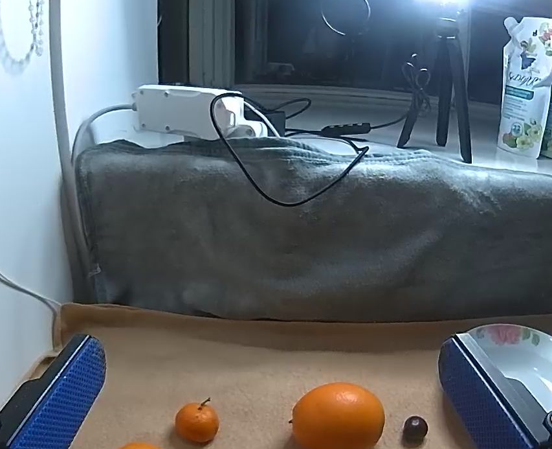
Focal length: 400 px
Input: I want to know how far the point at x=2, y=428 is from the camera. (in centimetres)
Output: 6.2 centimetres.
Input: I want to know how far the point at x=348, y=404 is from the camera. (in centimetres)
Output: 28.2 centimetres.
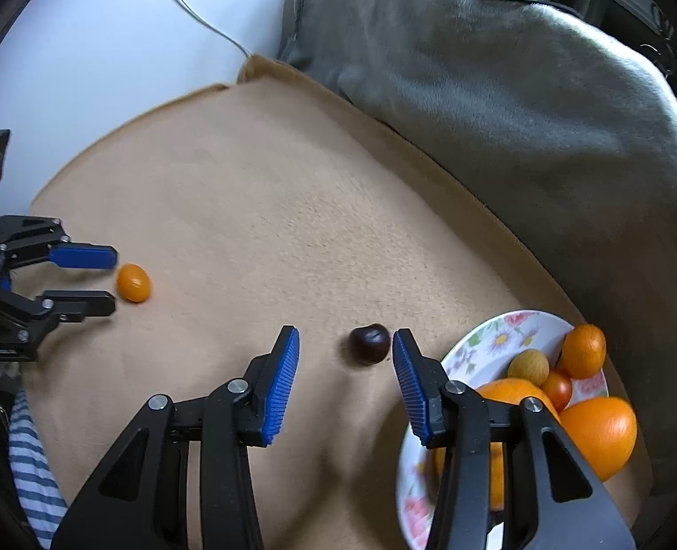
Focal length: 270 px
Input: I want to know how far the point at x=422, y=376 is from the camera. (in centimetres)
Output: 8.4 centimetres.
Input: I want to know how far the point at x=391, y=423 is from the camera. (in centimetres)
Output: 13.6 centimetres.
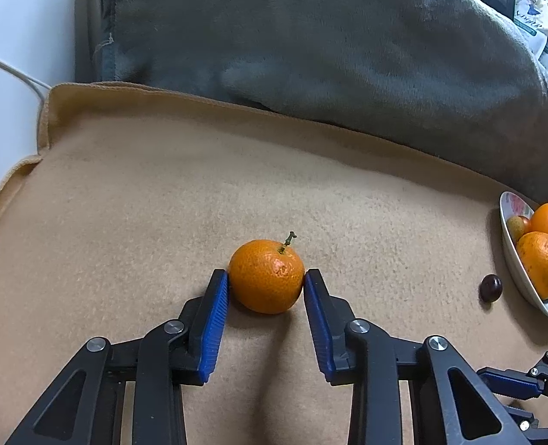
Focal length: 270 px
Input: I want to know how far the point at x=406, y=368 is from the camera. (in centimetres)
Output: 6.7 centimetres.
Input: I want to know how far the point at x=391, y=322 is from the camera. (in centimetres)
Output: 13.7 centimetres.
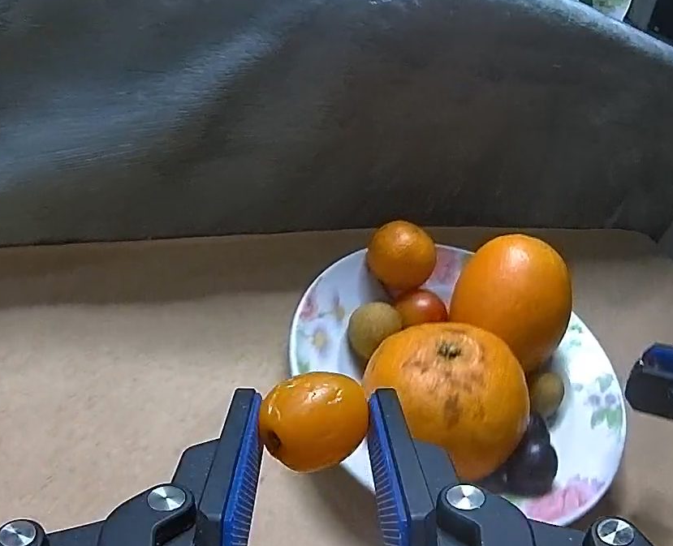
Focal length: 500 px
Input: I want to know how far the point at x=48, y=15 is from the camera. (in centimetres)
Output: 16.9 centimetres.
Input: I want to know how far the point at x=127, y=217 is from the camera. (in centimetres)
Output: 23.6 centimetres.
